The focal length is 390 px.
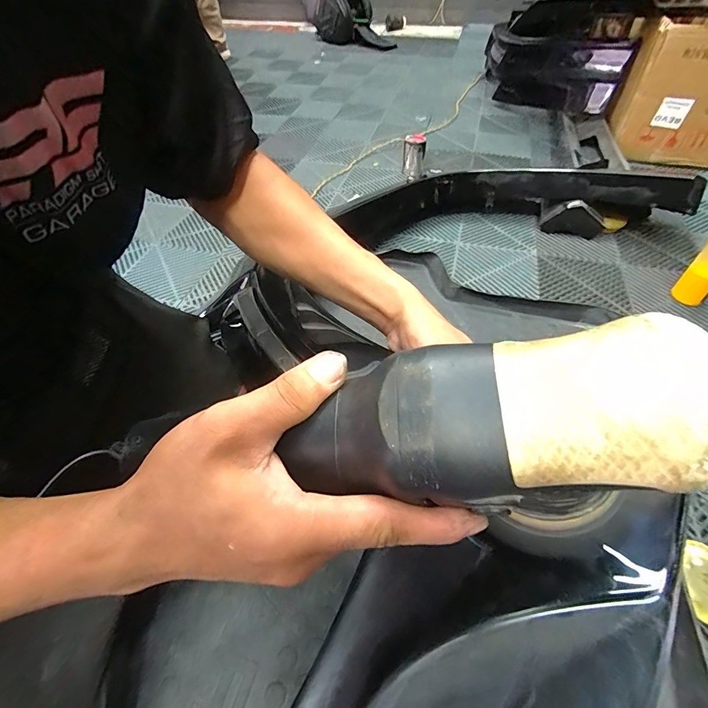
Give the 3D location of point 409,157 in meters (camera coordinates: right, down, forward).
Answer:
(0.177, -0.623, 1.225)

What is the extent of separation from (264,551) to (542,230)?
111.7cm

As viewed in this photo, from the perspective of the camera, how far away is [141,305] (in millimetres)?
456

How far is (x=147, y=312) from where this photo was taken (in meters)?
0.457

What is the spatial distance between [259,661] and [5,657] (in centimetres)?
24.9

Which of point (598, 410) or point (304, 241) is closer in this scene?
point (598, 410)

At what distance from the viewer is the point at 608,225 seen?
1.018 metres

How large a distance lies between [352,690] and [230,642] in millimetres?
343

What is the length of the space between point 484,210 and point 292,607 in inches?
40.73

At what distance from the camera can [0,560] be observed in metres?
0.170

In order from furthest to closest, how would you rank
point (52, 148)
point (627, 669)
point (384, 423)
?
point (52, 148) → point (627, 669) → point (384, 423)

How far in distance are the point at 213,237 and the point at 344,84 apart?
1.284 m

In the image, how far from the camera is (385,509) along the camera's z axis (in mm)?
163

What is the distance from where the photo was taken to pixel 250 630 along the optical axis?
48.0 cm

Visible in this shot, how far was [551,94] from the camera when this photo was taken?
1.495 m

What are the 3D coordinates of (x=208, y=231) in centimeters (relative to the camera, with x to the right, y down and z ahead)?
(-39.0, -32.9, 103.6)

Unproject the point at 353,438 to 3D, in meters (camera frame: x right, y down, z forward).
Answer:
(0.000, 0.037, 0.170)

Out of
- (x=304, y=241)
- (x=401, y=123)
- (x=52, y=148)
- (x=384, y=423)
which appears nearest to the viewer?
(x=384, y=423)

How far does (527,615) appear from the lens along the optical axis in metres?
0.201

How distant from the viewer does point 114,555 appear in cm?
16.6

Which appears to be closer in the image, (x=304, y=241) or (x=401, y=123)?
(x=304, y=241)

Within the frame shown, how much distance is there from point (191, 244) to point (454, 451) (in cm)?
104.7

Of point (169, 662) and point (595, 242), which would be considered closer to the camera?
point (169, 662)
